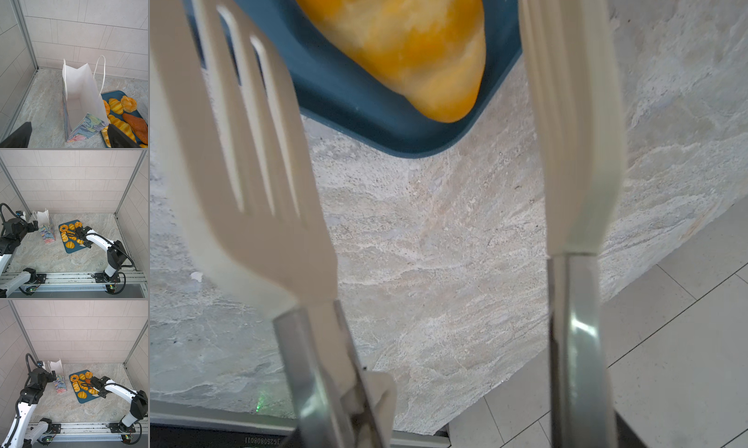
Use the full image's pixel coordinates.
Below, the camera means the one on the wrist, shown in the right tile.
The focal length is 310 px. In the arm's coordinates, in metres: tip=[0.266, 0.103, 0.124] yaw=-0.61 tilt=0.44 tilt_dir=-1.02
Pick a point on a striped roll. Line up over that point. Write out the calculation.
Striped roll: at (392, 5)
Spot straight below the gripper: (371, 183)
Gap right in the picture: about 0.011 m
Gap up in the picture: about 0.086 m
Picture right, in the arm's axes = (cos(yaw), sin(yaw)) = (cos(-0.61), sin(-0.61)) = (0.820, -0.573)
Picture up, in the arm's axes = (-sin(yaw), cos(yaw)) = (0.573, 0.820)
Move = gap right * picture right + gap up * picture up = 0.011 * (0.820, -0.573) + 0.086 * (0.573, 0.820) = (0.058, 0.064) m
New position = tip + move = (0.266, 0.103) + (0.058, 0.064) = (0.324, 0.167) m
Distance to move = sqrt(0.058^2 + 0.064^2) = 0.086 m
Already lined up (within 0.02 m)? 0.086 >= 0.02, so no
